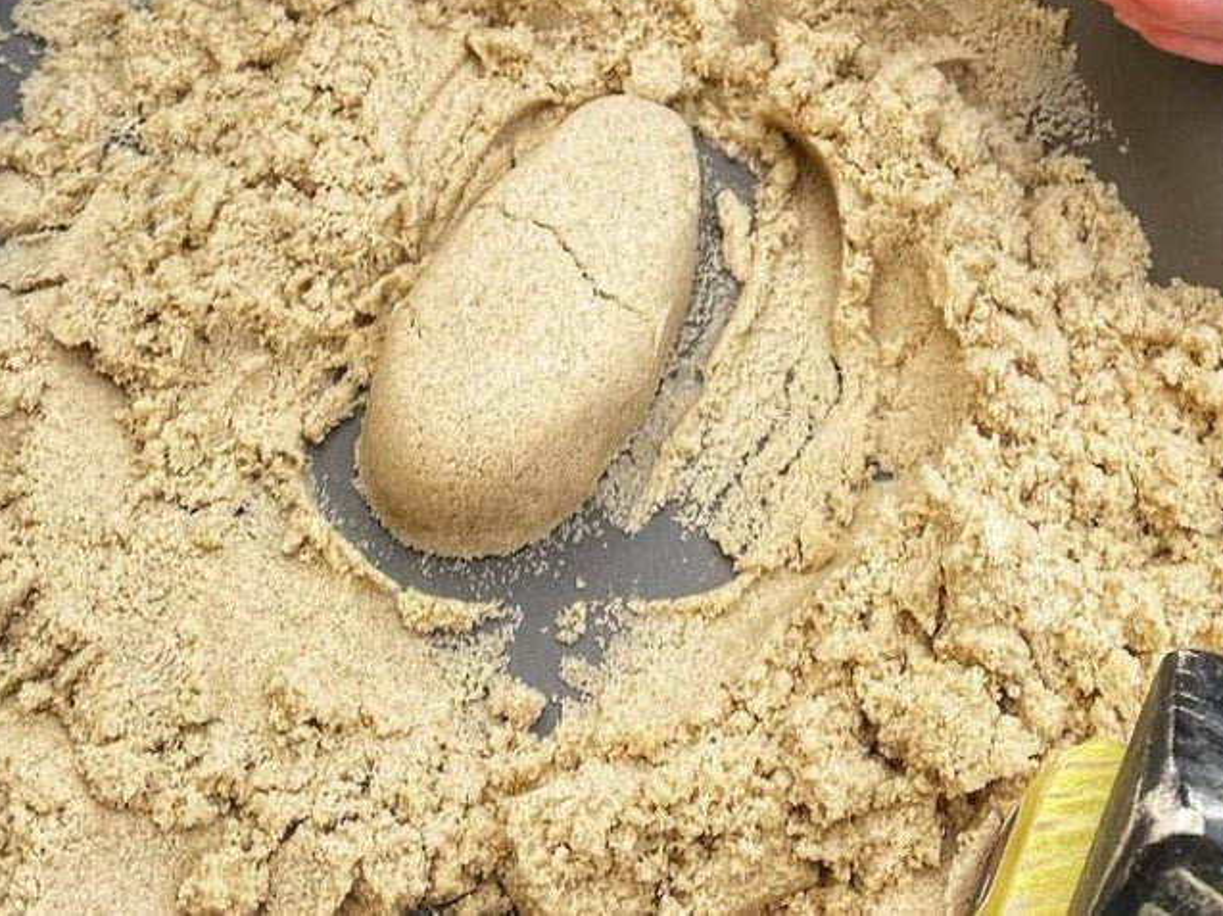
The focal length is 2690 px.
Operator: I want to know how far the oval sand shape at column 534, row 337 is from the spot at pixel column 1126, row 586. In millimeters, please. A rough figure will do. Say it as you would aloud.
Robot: One hundred forty-nine millimetres
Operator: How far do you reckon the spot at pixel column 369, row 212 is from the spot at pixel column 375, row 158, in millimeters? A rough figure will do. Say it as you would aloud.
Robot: Fifteen millimetres
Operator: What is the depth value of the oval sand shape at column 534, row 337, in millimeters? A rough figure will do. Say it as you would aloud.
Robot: Six hundred thirty-four millimetres
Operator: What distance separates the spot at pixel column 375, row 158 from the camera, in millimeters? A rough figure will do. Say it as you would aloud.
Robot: Six hundred sixty-seven millimetres
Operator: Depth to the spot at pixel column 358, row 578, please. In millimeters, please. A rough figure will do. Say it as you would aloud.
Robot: Six hundred thirty-seven millimetres
